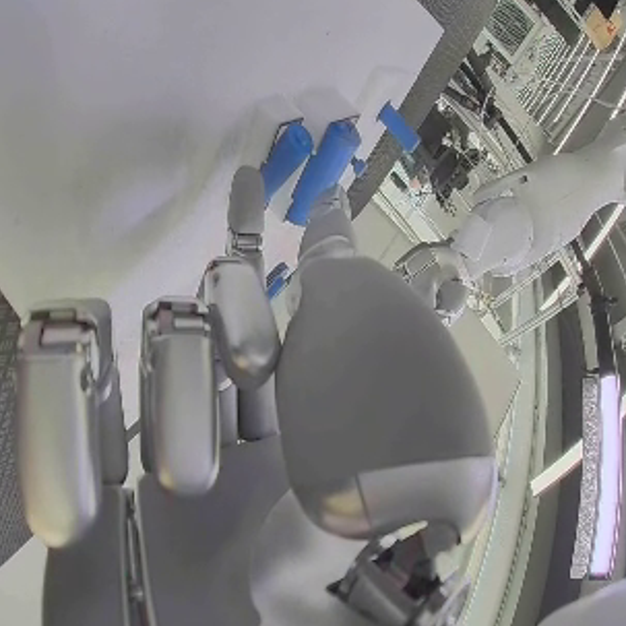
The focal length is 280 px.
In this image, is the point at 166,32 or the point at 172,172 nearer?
the point at 166,32

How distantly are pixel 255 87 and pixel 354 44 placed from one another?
7.4 cm

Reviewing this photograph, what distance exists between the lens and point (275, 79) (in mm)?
101

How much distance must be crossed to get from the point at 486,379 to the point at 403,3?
145.1 cm

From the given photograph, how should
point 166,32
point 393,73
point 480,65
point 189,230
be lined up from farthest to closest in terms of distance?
1. point 480,65
2. point 393,73
3. point 189,230
4. point 166,32

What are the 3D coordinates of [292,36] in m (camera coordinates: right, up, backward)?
(-0.006, 0.089, -0.089)

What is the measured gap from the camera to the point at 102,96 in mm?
49

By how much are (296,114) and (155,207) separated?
0.234 feet

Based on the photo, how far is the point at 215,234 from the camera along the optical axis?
15.4 cm

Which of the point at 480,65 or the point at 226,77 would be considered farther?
the point at 480,65

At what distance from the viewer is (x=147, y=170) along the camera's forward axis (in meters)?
0.08

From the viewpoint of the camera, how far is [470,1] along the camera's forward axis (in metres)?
0.24

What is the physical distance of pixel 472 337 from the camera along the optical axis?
1.26 meters

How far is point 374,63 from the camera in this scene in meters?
0.16

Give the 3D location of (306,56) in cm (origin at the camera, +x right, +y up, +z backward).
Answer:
(-0.1, 9.3, -10.5)

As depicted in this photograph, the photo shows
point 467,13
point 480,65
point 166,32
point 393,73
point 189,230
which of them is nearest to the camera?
point 166,32

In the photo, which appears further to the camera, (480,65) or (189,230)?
(480,65)

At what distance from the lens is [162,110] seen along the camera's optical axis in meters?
0.07

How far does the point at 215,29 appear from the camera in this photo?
2.47 inches

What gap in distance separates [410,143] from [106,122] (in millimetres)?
244

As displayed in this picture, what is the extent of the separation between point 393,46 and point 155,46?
0.608 feet

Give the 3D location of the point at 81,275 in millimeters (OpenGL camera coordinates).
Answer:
(-89, 9, -83)

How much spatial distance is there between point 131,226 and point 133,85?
49 millimetres
